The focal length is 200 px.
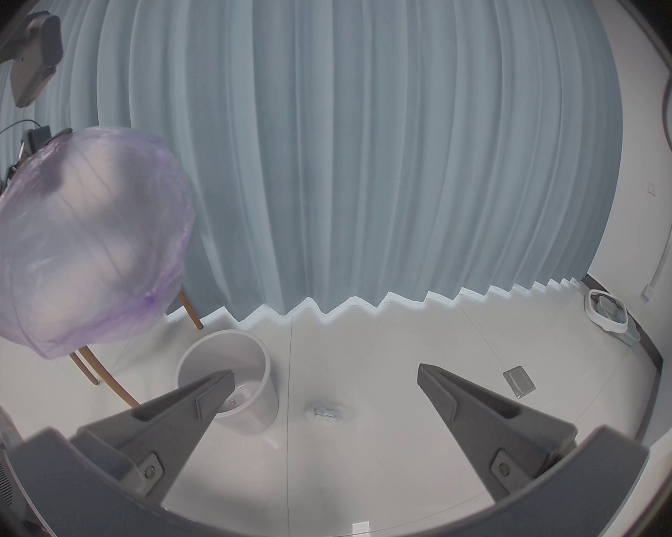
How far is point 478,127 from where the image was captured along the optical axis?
478mm

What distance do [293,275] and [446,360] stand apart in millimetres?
621

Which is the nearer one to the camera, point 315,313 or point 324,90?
point 324,90

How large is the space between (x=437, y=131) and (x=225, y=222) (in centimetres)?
70.4

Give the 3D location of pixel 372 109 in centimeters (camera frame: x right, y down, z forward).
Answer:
(10.7, -44.9, 47.5)

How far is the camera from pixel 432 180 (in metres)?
0.577

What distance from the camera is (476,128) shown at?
0.480m

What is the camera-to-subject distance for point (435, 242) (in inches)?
26.50

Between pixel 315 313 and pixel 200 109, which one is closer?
pixel 200 109

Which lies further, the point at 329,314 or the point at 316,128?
the point at 329,314

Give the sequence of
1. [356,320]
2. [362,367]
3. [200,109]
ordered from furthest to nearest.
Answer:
[356,320] > [362,367] > [200,109]

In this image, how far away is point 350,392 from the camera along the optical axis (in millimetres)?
532

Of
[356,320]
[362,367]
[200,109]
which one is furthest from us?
[356,320]

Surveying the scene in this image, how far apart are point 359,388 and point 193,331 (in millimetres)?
713

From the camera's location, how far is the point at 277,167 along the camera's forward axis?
1.721ft

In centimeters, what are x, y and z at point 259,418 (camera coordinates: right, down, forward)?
(-17.9, 35.5, 38.1)

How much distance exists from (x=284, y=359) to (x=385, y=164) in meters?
0.707

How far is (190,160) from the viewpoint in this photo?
0.433 metres

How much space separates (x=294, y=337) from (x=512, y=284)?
1090mm

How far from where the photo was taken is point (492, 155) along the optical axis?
0.523m

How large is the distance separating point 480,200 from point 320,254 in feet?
2.003

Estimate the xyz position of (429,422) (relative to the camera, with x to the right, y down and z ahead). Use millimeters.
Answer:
(261, 417, 433)

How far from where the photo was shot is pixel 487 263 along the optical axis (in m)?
0.761
